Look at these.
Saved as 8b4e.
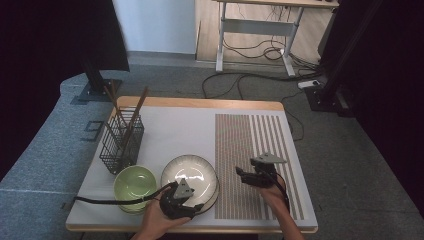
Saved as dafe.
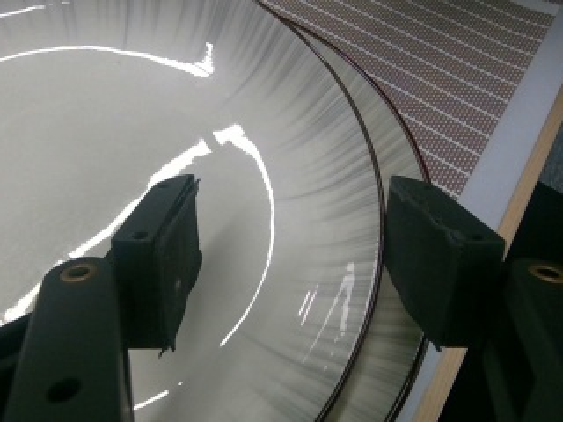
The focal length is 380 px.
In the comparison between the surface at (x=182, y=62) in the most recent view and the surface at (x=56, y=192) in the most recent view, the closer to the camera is the surface at (x=56, y=192) in the most recent view.
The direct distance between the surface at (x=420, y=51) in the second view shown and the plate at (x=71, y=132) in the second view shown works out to 17.5 cm.
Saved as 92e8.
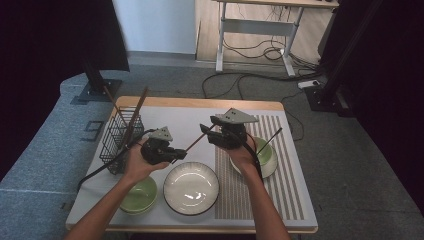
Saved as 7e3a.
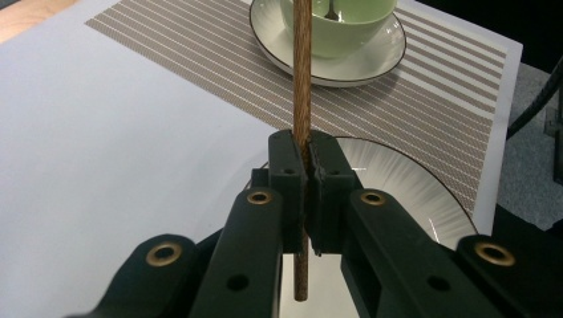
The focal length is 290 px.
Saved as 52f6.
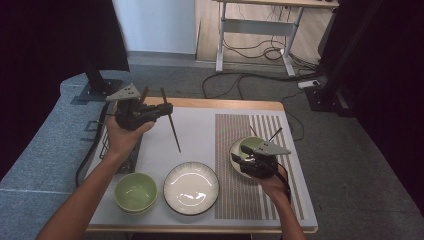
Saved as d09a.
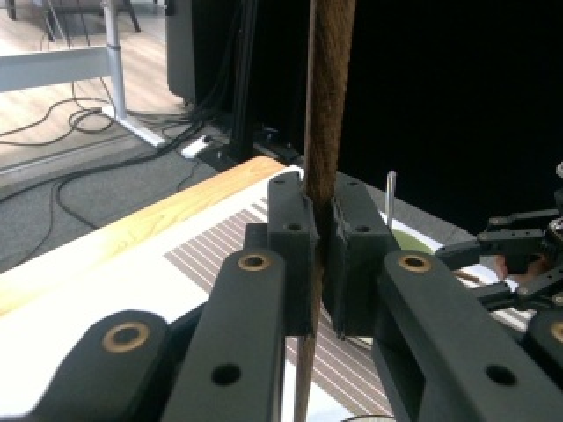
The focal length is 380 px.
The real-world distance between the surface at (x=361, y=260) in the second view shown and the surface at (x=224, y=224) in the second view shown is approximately 5.3 cm.
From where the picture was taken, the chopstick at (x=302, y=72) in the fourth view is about 9.8 cm away.
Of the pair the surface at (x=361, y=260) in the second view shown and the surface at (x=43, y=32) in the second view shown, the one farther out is the surface at (x=43, y=32) in the second view shown.
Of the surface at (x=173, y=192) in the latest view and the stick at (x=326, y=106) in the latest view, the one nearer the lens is the stick at (x=326, y=106) in the latest view.
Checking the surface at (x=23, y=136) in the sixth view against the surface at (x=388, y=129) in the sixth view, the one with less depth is the surface at (x=388, y=129) in the sixth view.
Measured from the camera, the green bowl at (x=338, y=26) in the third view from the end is 26.2 cm away.
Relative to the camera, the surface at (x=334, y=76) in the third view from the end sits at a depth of 31.7 cm.
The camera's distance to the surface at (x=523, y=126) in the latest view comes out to 109.3 cm.
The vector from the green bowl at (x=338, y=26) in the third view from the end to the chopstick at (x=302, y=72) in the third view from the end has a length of 19.3 cm.
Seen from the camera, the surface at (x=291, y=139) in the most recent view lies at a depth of 182.4 cm.
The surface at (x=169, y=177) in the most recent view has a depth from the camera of 174.3 cm.
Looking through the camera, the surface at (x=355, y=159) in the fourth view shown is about 24.3 cm away.
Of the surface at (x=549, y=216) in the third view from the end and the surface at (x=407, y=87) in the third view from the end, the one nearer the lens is the surface at (x=407, y=87) in the third view from the end.
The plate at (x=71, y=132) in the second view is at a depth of 16.3 cm.
